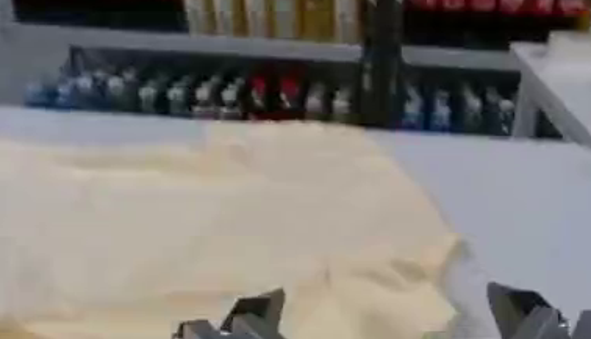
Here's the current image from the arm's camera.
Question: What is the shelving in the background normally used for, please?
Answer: Storing or displaying items

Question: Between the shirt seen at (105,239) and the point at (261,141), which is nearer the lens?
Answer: The shirt seen at (105,239)

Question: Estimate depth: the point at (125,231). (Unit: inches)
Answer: 15.4 inches

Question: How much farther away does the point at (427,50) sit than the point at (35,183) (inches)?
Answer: 29.8 inches

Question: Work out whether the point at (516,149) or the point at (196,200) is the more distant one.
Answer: The point at (516,149)

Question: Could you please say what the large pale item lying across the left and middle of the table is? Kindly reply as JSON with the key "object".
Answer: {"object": "piece of cream fabric, probably a shirt"}

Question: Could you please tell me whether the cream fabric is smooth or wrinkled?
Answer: Wrinkled

